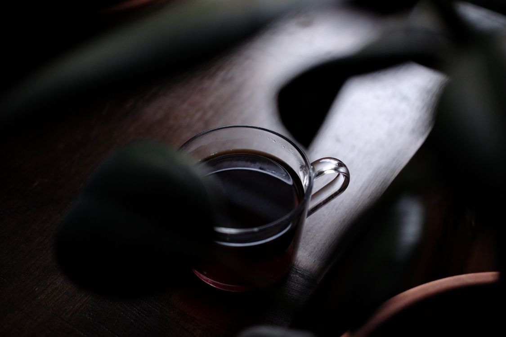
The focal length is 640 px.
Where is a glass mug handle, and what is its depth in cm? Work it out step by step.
Pixel: (330, 186)
Edges: (308, 215), (337, 159)
Size in the image = √((337 - 308)² + (215 - 159)²) = 63 px
Physical size ≈ 3.9 cm
Depth = focal length · physical size / size in the image = 640 · 3.9 / 63 = 39.6 cm
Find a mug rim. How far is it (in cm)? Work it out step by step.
Pixel: (284, 217)
Edges: (227, 125), (287, 219)
Size in the image = √((287 - 227)² + (219 - 125)²) = 112 px
Physical size ≈ 6.0 cm
Depth = focal length · physical size / size in the image = 640 · 6.0 / 112 = 34.3 cm
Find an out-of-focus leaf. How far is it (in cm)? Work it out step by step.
Pixel: (136, 222)
Edges: (73, 280), (194, 169)
Size in the image = √((194 - 73)² + (280 - 169)²) = 164 px
Physical size ≈ 6.8 cm
Depth = focal length · physical size / size in the image = 640 · 6.8 / 164 = 26.5 cm
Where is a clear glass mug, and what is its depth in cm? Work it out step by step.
Pixel: (274, 178)
Edges: (246, 290), (269, 130)
Size in the image = √((269 - 246)² + (290 - 130)²) = 162 px
Physical size ≈ 9.9 cm
Depth = focal length · physical size / size in the image = 640 · 9.9 / 162 = 39.1 cm
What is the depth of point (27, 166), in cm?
45.1
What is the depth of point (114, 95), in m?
0.506
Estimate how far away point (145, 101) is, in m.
0.503
